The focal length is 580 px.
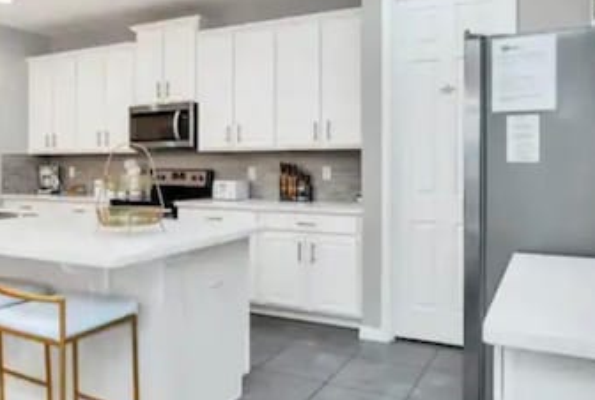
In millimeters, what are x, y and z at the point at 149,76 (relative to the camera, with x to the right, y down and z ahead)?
(-1333, -1113, 5052)

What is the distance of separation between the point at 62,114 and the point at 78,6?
1.18 m

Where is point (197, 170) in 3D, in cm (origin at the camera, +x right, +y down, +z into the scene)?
(-92, -28, 522)

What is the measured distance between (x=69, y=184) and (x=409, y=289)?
404 cm

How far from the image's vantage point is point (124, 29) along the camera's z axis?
5.79 m

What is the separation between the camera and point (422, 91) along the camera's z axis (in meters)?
3.68

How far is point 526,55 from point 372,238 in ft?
6.27

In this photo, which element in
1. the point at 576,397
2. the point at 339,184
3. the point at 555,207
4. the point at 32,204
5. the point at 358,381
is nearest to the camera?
the point at 576,397

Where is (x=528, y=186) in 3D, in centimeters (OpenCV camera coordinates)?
(84, -6, 213)

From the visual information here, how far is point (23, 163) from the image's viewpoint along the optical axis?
19.9 ft

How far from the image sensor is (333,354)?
11.8ft

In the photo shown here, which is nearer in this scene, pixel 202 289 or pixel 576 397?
pixel 576 397

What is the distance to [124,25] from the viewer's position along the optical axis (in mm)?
5754

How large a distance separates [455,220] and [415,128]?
2.08ft

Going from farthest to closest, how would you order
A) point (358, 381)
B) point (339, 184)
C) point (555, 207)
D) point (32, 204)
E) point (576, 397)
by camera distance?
1. point (32, 204)
2. point (339, 184)
3. point (358, 381)
4. point (555, 207)
5. point (576, 397)

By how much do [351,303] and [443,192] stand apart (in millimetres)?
986

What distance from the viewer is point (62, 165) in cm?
624

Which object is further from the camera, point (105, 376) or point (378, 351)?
point (378, 351)

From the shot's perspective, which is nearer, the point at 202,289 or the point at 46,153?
the point at 202,289

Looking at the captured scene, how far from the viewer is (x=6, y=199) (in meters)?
5.76

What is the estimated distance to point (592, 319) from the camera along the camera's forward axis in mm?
1418

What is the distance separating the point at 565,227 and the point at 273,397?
164 cm

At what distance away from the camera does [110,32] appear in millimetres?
5885
